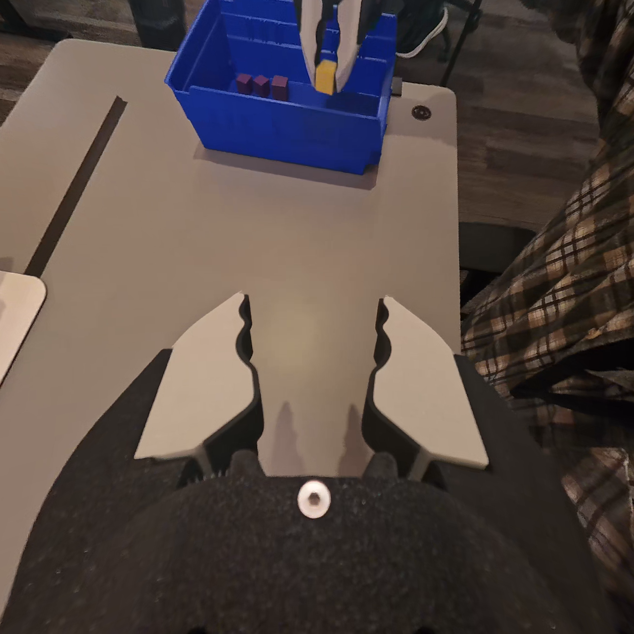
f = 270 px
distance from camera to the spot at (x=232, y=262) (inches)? approx. 14.9 in
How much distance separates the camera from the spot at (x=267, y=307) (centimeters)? approx. 36.0 cm
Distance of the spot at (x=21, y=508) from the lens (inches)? approx. 11.2 in
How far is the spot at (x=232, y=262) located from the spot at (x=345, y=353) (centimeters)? approx. 20.3 cm
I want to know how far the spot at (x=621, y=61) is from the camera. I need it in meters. approx. 0.262 m
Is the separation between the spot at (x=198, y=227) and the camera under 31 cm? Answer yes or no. no
